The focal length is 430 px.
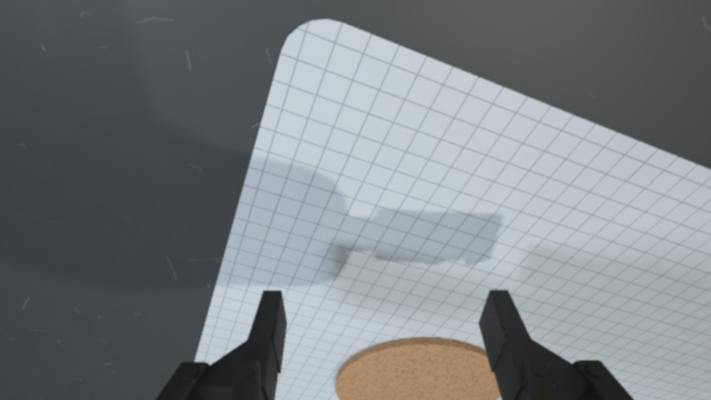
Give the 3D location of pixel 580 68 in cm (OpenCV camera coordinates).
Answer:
(6.3, -3.7, 12.1)

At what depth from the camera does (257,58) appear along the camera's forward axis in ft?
0.39

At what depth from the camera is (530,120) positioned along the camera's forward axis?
13.0 centimetres

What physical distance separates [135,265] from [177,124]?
0.08m

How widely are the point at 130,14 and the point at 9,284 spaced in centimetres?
14.5

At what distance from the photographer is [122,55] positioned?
0.393 feet

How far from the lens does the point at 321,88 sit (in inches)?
4.89

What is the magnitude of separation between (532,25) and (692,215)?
0.10 m

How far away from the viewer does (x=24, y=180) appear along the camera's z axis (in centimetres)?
14.9

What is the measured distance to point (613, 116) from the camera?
0.427 feet

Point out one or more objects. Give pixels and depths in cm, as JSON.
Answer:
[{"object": "coaster", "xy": [417, 374], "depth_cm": 22.2}]

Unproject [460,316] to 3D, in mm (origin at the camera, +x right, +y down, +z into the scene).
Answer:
(48, 53, 195)

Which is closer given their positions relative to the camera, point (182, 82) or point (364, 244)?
point (182, 82)

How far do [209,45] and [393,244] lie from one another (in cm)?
9.4

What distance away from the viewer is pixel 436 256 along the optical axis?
0.17 meters

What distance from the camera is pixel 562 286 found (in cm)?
18.1

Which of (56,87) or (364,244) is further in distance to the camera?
(364,244)

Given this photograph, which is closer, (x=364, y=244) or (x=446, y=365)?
(x=364, y=244)
